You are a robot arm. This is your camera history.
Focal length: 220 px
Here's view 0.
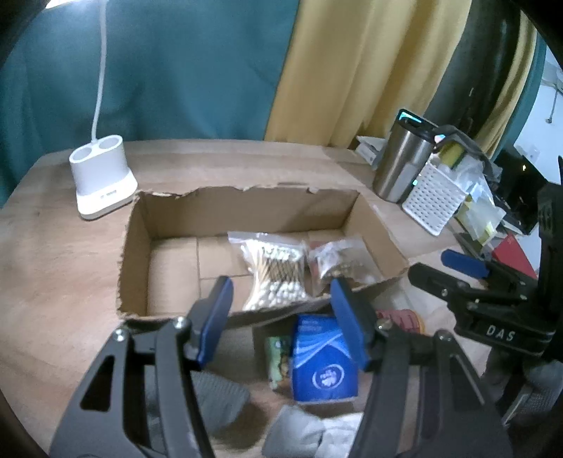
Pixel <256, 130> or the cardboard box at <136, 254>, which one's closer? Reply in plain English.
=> Going with the cardboard box at <136, 254>.
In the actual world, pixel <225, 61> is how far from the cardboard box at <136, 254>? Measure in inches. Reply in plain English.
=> Somewhere around 13.7 in.
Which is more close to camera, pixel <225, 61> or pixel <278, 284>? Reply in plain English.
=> Pixel <278, 284> is closer.
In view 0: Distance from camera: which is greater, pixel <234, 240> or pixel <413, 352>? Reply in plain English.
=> Farther: pixel <234, 240>
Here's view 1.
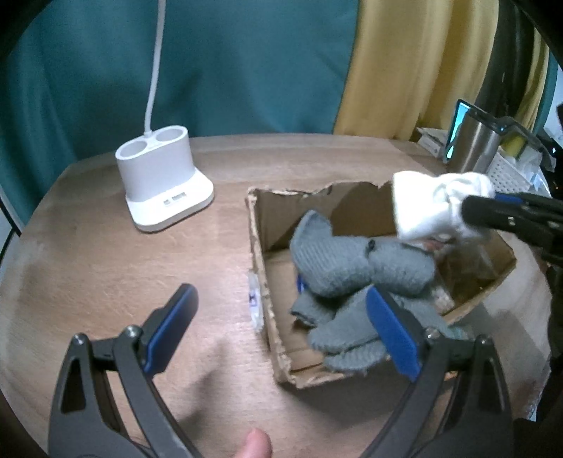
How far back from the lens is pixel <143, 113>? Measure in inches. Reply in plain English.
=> Estimated at 11.4 in.
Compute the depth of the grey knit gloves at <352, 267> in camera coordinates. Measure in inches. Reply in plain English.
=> Around 4.7 in.
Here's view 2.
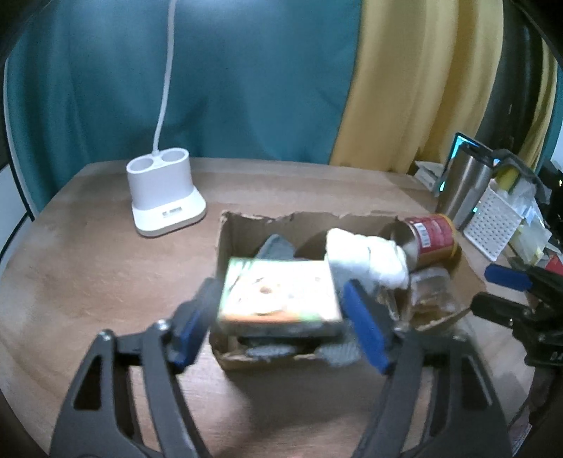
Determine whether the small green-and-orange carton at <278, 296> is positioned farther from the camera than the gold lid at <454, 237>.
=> nope
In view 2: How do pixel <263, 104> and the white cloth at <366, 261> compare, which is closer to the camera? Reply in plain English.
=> The white cloth at <366, 261> is closer to the camera.
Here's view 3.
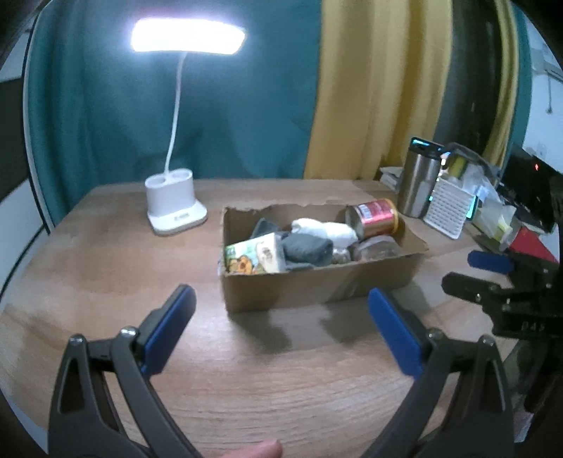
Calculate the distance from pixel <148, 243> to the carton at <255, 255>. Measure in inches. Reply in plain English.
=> Approximately 8.0 in.
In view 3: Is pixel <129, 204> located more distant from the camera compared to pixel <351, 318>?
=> yep
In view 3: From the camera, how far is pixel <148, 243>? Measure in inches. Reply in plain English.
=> Pixel <148, 243> sits about 11.7 in away.
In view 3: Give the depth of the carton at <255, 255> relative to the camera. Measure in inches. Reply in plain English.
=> It's 8.4 in away.
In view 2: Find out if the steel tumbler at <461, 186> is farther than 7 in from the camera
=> yep
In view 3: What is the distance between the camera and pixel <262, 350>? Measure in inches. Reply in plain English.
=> Around 7.3 in.
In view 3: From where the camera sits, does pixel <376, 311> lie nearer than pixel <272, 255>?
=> yep
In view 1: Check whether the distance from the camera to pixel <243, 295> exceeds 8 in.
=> nope
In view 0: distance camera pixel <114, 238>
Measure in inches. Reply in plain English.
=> I'd say 8.1 in.
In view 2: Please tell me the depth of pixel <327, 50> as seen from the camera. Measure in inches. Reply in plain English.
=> Close to 10.9 in.
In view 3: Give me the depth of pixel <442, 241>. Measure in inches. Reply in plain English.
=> Roughly 14.6 in from the viewpoint.
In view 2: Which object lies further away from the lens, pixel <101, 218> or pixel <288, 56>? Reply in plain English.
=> Probably pixel <288, 56>.
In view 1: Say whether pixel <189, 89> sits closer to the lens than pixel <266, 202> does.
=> nope
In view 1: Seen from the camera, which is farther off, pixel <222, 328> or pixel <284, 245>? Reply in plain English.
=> Pixel <284, 245>, by depth.
